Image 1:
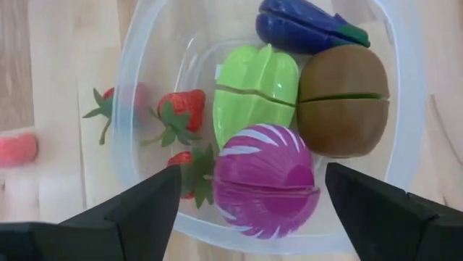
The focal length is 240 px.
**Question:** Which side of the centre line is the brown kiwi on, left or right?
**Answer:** right

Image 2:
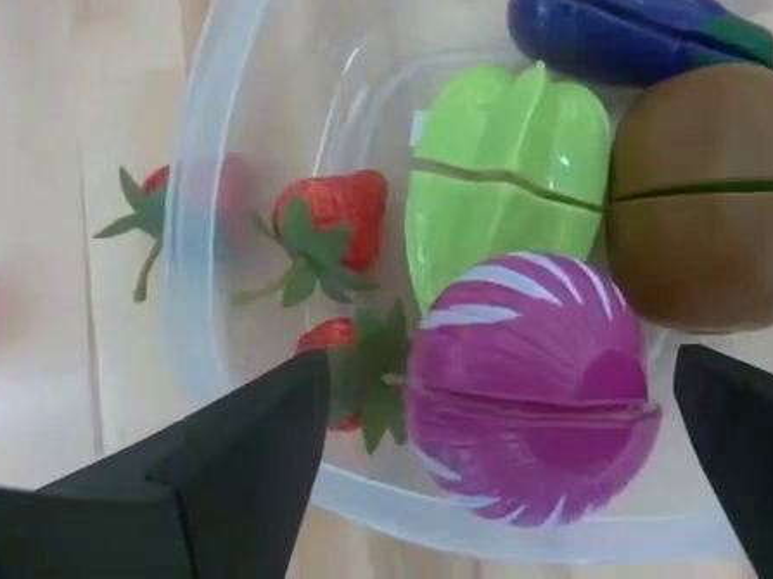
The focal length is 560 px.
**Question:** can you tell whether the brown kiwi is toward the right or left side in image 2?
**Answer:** right

